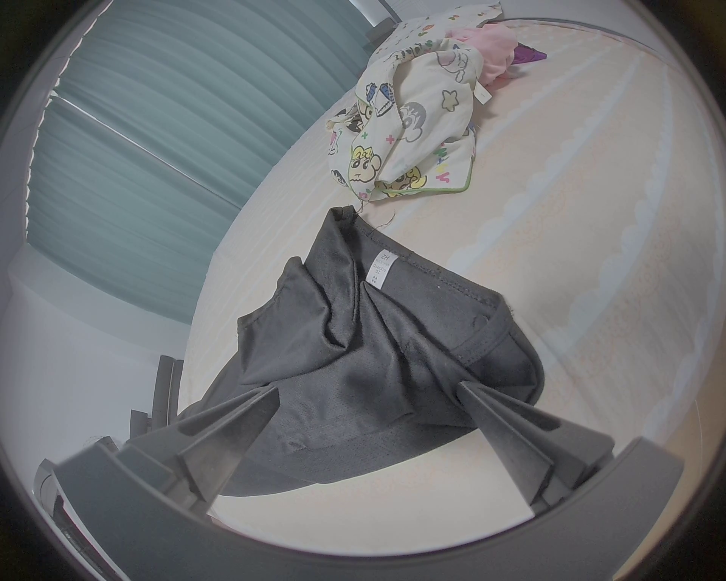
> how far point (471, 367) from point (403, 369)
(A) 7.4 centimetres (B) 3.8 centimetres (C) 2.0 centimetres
(B)
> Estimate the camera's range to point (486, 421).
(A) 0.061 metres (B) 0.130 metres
(A)
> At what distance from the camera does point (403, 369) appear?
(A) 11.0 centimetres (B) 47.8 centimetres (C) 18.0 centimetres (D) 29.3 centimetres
(A)
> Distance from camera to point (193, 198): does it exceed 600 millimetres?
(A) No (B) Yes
(B)
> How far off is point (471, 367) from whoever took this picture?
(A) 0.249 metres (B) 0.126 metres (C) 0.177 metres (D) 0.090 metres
(D)
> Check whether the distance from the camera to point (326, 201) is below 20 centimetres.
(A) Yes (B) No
(B)
